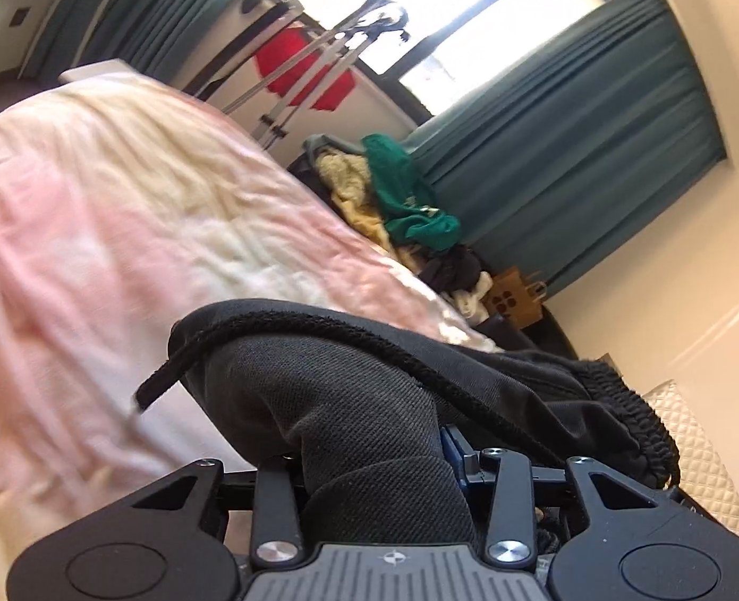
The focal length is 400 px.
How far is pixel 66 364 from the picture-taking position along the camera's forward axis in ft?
0.672

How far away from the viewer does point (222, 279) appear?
42.4 cm

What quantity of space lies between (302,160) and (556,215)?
1347 millimetres

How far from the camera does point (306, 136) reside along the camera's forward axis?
1657 mm

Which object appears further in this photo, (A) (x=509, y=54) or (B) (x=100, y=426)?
(A) (x=509, y=54)

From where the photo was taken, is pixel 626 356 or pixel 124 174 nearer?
pixel 124 174

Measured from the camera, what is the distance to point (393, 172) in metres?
1.601

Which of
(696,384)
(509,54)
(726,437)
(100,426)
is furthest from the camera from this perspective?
(509,54)

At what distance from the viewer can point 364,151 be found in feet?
5.235

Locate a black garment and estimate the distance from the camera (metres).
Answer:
[349, 390], 0.099 metres

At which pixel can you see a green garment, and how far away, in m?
[412,194], 1.703 m

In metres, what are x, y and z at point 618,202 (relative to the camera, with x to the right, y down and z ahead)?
(1.385, -0.596, 1.893)

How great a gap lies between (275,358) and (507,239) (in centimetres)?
208.0

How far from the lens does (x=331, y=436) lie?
0.090m

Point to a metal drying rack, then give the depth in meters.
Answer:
(306, 84), 1.155 meters

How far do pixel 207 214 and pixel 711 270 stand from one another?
86.13 inches

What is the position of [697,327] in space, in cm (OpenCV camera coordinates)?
(154.9, 7.9, 141.4)

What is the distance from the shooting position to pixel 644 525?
53 mm

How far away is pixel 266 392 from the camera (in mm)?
103

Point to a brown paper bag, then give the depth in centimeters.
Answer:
[518,301], 192.1 centimeters

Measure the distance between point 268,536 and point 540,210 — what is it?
214.5 centimetres
